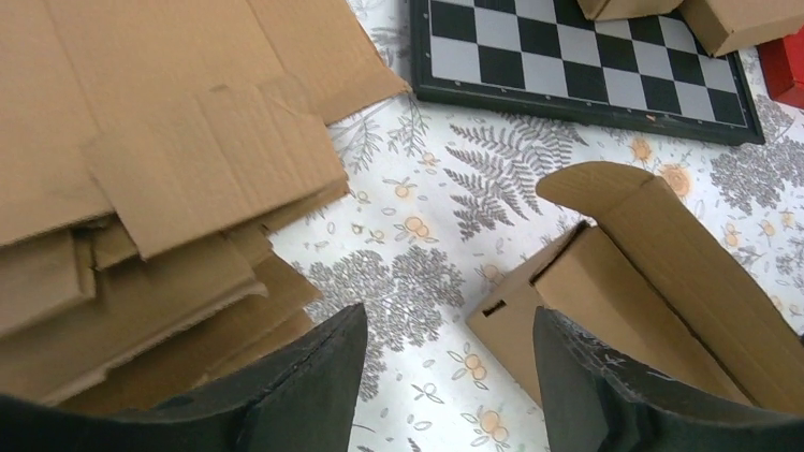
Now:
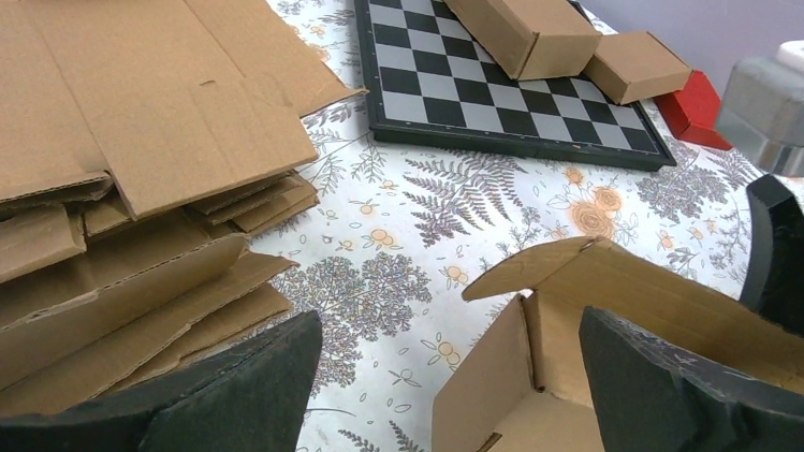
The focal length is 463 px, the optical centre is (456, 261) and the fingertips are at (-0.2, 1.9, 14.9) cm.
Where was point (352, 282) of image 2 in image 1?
[381, 282]
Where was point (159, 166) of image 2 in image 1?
[166, 200]
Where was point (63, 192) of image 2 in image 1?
[65, 228]
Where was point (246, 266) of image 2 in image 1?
[268, 283]
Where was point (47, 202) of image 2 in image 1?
[48, 236]
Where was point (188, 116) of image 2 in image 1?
[197, 134]
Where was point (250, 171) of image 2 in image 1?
[269, 199]
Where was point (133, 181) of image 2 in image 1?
[138, 220]
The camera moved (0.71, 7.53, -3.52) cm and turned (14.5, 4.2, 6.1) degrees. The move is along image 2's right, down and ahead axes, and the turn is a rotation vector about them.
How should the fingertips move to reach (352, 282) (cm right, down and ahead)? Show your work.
Same point in image 1: (381, 282)
Lens distortion: small
Corrected for the turn = (381, 282) rotated by (-14.5, -4.2, -6.1) degrees = (350, 415)
Parallax in y = 415 − 282 = 133 px
Pixels from centre = 415 − 261 = 154 px
Depth = (focal length × move down − pixels from centre × move ahead) ÷ parallax = (463 × 7.53 − 154 × (-3.52)) ÷ 133 = (3486.39 − (-542.08)) ÷ 133 = 4028.47 ÷ 133 = 30.3 cm
Right of the camera = (x − centre x) × depth ÷ focal length = (352 − 456) × 30.3 ÷ 463 = -6.8 cm
Down from the camera = (y − centre y) × depth ÷ focal length = (282 − 261) × 30.3 ÷ 463 = 1.4 cm
Offset = (right, down, depth) − fingertips = (-6.8, 1.4, 30.3) − (-0.2, 1.9, 14.9) = (-6.6, -0.5, 15.4) cm
Would closing now pinch that exact spot? no
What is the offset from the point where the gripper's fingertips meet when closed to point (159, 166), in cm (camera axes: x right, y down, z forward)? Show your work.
Same point in image 1: (166, 200)
Lens distortion: small
Corrected for the turn = (166, 200) rotated by (-14.5, -4.2, -6.1) degrees = (115, 353)
Parallax in y = 353 − 166 = 187 px
Pixels from centre = 353 − 261 = 92 px
Depth = (focal length × move down − pixels from centre × move ahead) ÷ parallax = (463 × 7.53 − 92 × (-3.52)) ÷ 187 = (3486.39 − (-323.84)) ÷ 187 = 3810.23 ÷ 187 = 20.4 cm
Right of the camera = (x − centre x) × depth ÷ focal length = (159 − 456) × 20.4 ÷ 463 = -13.1 cm
Down from the camera = (y − centre y) × depth ÷ focal length = (166 − 261) × 20.4 ÷ 463 = -4.2 cm
Offset = (right, down, depth) − fingertips = (-13.1, -4.2, 20.4) − (-0.2, 1.9, 14.9) = (-12.9, -6.1, 5.5) cm
Would closing now pinch that exact spot? no
